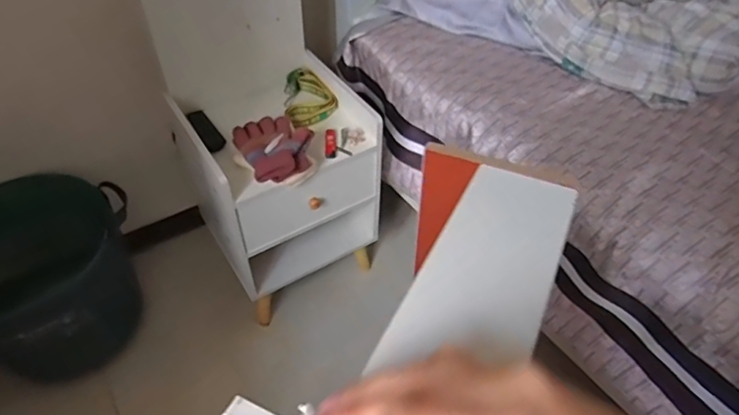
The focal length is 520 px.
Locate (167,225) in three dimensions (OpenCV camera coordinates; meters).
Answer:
(-0.442, 0.039, 1.135)

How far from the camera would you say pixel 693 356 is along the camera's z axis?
0.701 meters

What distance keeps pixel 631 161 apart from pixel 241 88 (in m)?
0.721

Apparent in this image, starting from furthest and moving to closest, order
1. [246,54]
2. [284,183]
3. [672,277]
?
[246,54] > [284,183] > [672,277]

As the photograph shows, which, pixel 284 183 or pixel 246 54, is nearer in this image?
pixel 284 183

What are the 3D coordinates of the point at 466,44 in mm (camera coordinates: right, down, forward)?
(194, -327, 1040)

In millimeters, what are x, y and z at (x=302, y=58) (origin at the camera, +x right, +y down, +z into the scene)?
(-140, -314, 1090)

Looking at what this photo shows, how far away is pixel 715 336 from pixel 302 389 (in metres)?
0.833

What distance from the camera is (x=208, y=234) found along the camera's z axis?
1.191 metres

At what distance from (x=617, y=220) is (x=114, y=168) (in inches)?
36.04

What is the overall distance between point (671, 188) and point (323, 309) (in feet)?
2.599

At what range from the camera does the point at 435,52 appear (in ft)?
3.367

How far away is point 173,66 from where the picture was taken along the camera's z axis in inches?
38.12

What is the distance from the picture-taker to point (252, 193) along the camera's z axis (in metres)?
0.901

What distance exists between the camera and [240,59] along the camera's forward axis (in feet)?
3.331

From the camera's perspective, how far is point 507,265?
34.1 cm

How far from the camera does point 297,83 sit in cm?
111.2

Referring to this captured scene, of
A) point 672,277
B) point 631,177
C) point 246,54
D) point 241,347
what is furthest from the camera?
point 241,347

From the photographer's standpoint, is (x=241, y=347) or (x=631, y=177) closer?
(x=631, y=177)

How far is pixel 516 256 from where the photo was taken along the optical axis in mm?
347

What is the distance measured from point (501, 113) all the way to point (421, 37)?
30.6cm

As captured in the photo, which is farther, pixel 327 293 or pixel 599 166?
pixel 327 293

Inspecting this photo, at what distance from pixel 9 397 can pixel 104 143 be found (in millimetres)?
505
